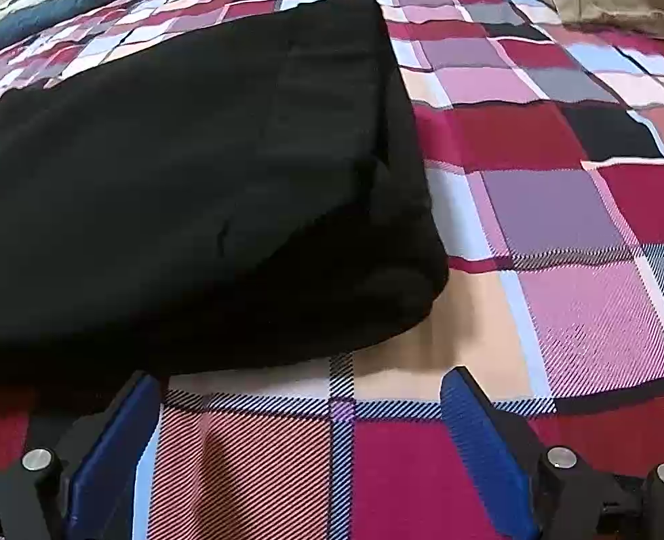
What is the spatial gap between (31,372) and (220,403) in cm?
8.2

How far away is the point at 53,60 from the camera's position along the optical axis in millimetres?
440

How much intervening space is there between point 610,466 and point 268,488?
11.3cm

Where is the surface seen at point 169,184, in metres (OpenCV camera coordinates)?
(-0.058, -0.030, 0.139)

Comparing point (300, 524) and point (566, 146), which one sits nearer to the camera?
point (300, 524)

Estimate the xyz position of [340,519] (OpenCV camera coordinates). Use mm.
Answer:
(4, 75, 109)

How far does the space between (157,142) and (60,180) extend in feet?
0.164

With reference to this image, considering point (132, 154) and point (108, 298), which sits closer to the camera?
point (108, 298)

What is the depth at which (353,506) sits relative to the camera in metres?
0.112

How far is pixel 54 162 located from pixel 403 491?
0.654 ft

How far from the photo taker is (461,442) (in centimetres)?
9.8

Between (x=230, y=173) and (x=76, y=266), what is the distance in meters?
0.064

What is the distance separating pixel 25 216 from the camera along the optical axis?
0.476ft

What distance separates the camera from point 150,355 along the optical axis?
128 millimetres

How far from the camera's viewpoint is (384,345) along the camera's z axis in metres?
0.143

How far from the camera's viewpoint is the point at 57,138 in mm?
170

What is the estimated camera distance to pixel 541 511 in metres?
0.062

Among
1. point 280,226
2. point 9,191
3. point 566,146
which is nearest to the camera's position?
point 280,226

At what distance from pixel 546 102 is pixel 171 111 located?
0.737 feet

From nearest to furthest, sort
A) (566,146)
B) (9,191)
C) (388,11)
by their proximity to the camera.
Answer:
1. (9,191)
2. (566,146)
3. (388,11)

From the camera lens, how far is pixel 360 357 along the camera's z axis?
141 mm

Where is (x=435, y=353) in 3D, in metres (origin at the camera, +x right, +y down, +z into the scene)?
(0.036, 0.029, 0.139)

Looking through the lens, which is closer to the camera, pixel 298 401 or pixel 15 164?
pixel 298 401
